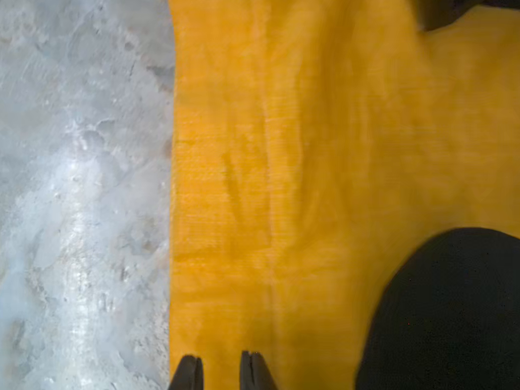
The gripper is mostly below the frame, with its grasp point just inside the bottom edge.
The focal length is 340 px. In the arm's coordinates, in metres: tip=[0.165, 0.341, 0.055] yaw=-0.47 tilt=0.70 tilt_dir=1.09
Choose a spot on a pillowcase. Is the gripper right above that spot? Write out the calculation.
Pillowcase: at (298, 145)
Where the gripper would land: (210, 342)
Error right in the image ≈ 0.038 m
Error up in the image ≈ 0.076 m
Image right, in the arm's axes = (cos(yaw), sin(yaw)) = (cos(-0.47), sin(-0.47)) = (0.892, -0.453)
Image up, in the arm's axes = (-sin(yaw), cos(yaw)) = (0.453, 0.892)
Move = error right * image right + error up * image up = 0.038 * (0.892, -0.453) + 0.076 * (0.453, 0.892) = (0.068, 0.051) m
Goal = tip + move = (0.165, 0.341) + (0.068, 0.051) = (0.233, 0.392) m
Distance to move = sqrt(0.068^2 + 0.051^2) = 0.085 m
Lined up (within 0.02 m)? 0.085 >= 0.02, so no
